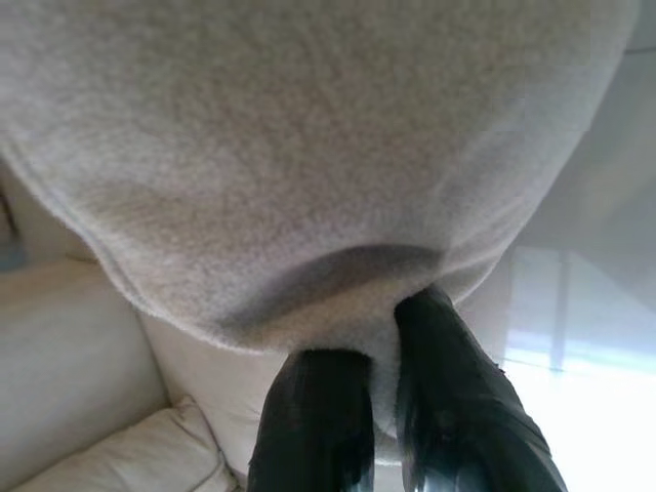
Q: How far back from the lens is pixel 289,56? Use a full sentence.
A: Pixel 289,56 lies at roughly 0.060 metres from the camera.
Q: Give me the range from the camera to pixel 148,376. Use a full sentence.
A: Pixel 148,376 appears at a camera distance of 0.876 metres.
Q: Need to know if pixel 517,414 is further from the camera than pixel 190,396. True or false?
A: false
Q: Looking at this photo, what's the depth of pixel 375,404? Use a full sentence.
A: The camera is separated from pixel 375,404 by 0.070 metres.
